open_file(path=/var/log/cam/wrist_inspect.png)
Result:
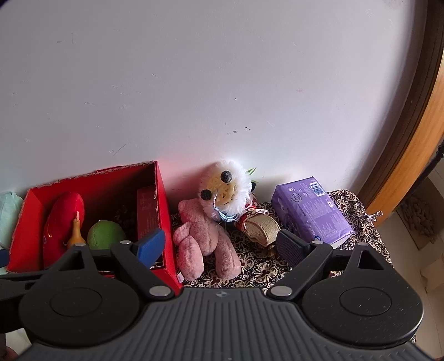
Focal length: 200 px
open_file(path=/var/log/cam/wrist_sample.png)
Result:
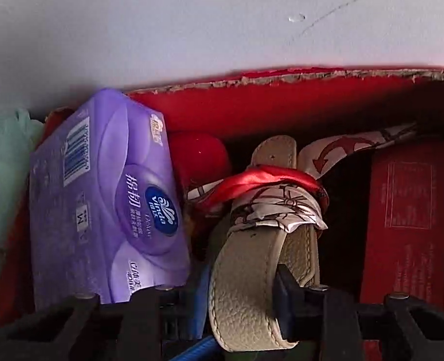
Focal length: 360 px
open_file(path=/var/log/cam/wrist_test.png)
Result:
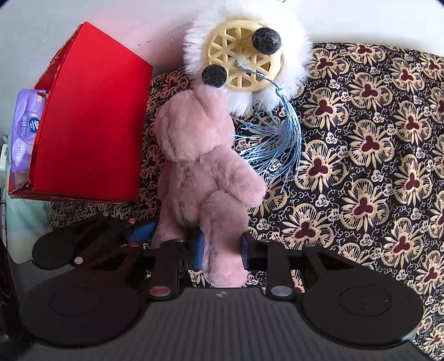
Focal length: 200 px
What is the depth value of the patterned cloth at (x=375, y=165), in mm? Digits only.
124
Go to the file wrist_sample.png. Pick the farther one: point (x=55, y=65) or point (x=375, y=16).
point (x=55, y=65)
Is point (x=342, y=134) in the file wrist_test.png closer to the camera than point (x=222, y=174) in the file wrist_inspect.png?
Yes
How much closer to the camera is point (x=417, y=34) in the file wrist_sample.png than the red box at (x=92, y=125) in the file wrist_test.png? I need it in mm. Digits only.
40
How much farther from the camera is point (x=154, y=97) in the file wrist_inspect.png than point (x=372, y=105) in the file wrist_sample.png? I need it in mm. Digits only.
81
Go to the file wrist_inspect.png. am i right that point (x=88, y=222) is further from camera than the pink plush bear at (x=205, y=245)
Yes
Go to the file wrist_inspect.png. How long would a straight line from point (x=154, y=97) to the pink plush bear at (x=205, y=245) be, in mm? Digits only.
224
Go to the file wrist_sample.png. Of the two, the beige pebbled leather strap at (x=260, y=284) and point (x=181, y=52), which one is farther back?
point (x=181, y=52)
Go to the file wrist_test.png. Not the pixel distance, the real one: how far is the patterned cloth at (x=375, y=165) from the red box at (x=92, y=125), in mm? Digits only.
244
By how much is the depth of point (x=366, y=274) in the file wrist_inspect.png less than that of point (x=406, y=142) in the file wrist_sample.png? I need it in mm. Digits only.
110
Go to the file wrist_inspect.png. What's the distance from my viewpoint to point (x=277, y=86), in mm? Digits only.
273
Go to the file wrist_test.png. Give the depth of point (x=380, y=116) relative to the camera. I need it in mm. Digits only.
124
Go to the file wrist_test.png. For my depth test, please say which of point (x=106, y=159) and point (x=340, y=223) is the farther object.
point (x=106, y=159)
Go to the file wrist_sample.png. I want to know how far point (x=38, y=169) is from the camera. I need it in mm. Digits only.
221
